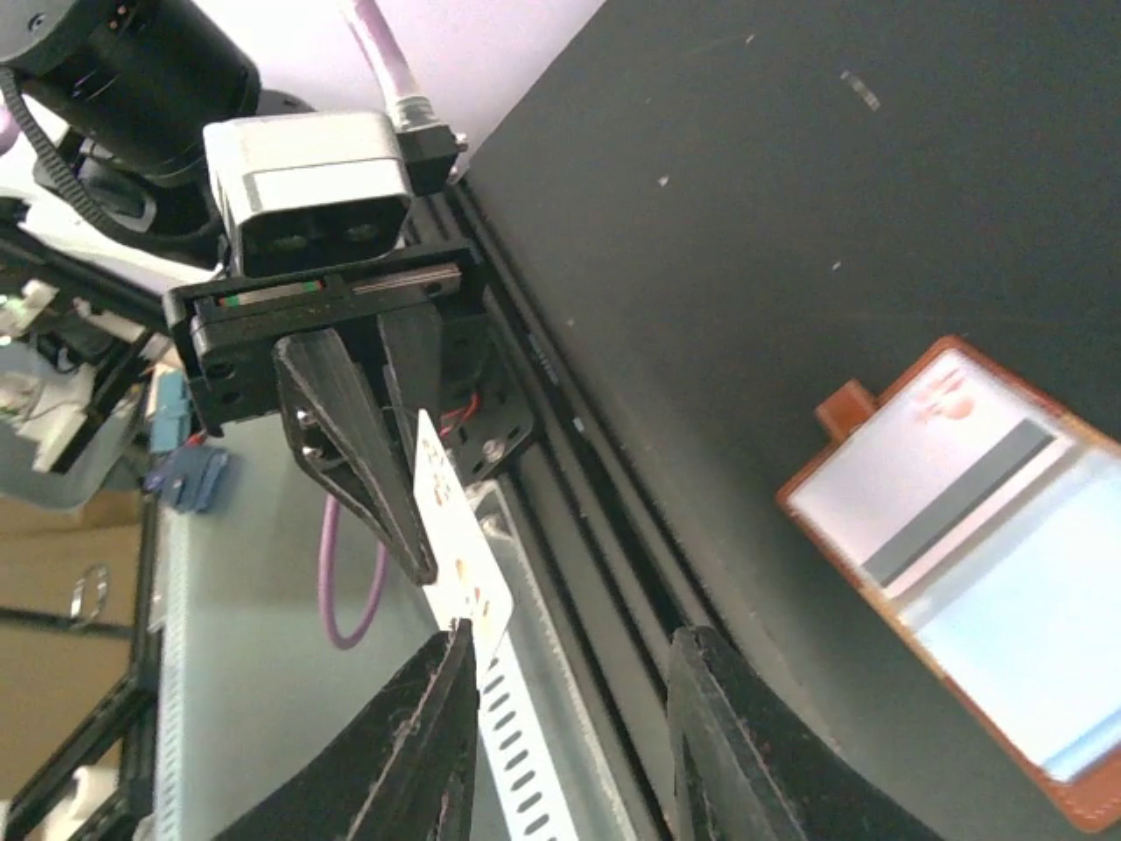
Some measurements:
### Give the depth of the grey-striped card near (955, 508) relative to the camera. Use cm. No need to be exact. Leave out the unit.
27

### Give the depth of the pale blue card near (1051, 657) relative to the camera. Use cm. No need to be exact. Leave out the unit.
23

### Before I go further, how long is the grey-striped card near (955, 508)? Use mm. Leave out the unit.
93

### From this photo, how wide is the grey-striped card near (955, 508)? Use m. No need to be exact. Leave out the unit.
0.06

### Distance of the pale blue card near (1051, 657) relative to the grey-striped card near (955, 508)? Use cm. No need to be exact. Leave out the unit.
6

